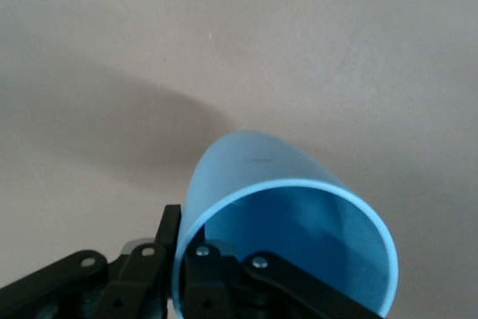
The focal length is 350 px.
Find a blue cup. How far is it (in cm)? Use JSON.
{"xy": [318, 225], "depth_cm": 17.9}
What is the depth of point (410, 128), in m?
0.27
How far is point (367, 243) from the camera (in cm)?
14.0
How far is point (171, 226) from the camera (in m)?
0.14
